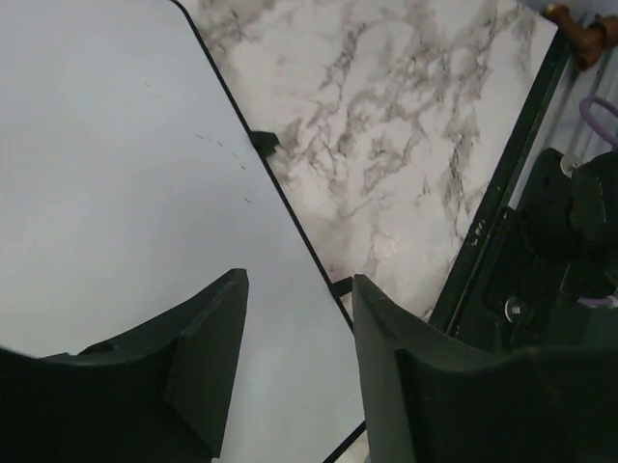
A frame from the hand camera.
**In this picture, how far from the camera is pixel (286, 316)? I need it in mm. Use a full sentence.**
Relative to the camera, pixel (286, 316) sits at a depth of 323 millimeters.

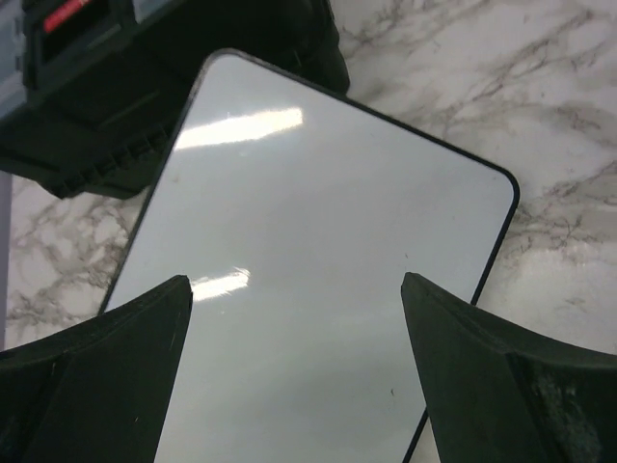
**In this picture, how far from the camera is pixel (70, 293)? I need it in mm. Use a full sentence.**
Relative to the camera, pixel (70, 293) sits at a depth of 608 millimeters.

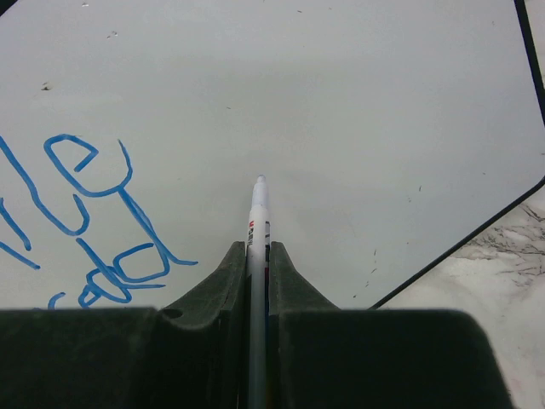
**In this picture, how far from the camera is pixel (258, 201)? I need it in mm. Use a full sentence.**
Relative to the camera, pixel (258, 201) sits at a depth of 162 millimeters.

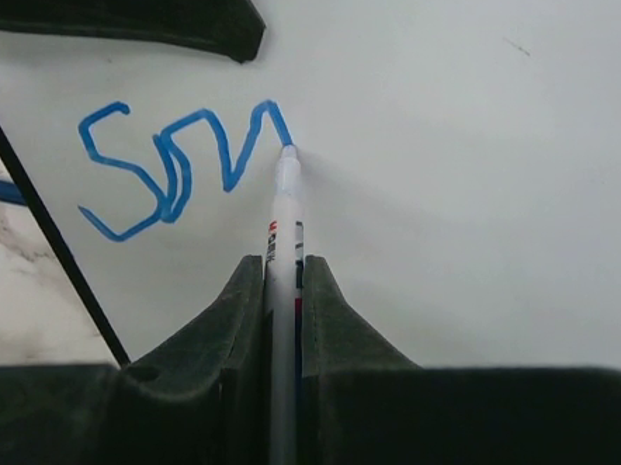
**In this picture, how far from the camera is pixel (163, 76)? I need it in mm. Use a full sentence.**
Relative to the camera, pixel (163, 76) sits at a depth of 168 millimeters.

